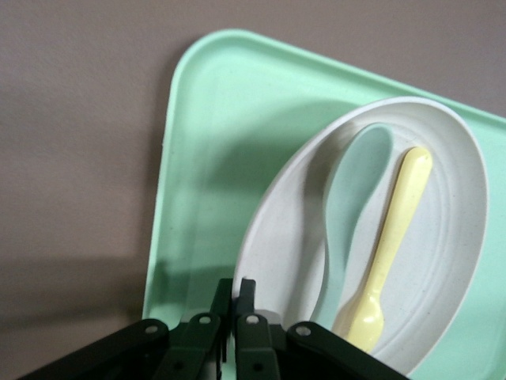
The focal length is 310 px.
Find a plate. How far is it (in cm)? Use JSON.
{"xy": [281, 255], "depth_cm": 17.5}
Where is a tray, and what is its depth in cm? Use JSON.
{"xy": [248, 90], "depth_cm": 16.2}
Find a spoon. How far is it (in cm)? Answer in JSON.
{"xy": [368, 321], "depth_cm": 20.0}
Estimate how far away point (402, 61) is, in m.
0.202
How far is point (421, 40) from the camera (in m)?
0.205
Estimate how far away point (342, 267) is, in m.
0.188
